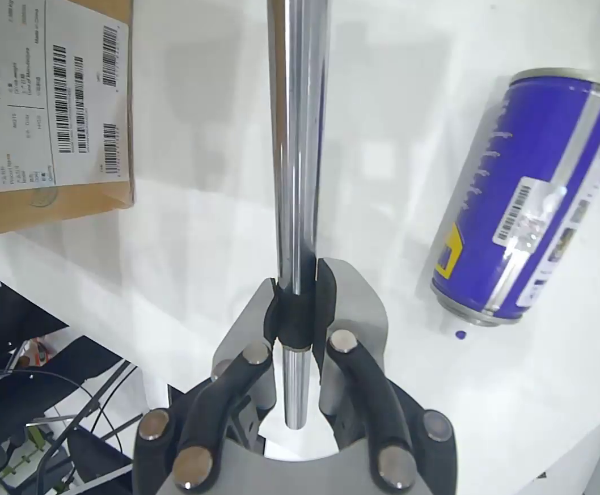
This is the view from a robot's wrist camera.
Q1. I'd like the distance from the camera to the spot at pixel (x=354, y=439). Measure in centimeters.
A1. 7.0

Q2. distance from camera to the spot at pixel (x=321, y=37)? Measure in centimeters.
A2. 7.3

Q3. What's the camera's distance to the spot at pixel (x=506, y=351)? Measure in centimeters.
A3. 15.5

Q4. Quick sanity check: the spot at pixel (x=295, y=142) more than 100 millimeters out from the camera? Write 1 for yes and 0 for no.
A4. 0

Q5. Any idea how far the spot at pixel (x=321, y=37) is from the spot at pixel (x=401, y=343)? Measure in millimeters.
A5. 173

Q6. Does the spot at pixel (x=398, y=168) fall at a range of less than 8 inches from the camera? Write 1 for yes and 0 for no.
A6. 1

